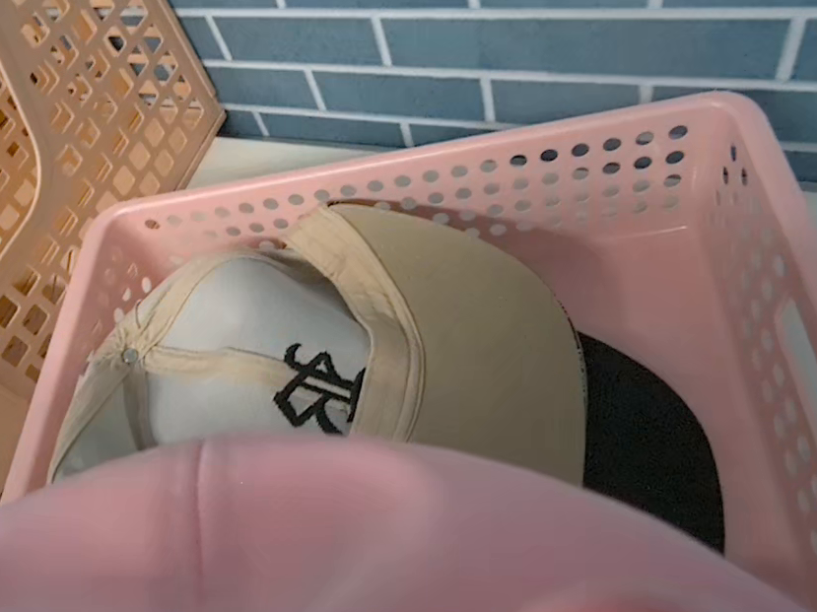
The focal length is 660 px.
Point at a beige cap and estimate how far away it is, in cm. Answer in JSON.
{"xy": [395, 332], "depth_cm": 27.3}
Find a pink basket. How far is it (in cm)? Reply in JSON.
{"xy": [651, 205], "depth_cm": 35.3}
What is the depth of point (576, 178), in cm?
34.4
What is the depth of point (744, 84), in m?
0.356
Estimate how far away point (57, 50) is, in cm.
39.7
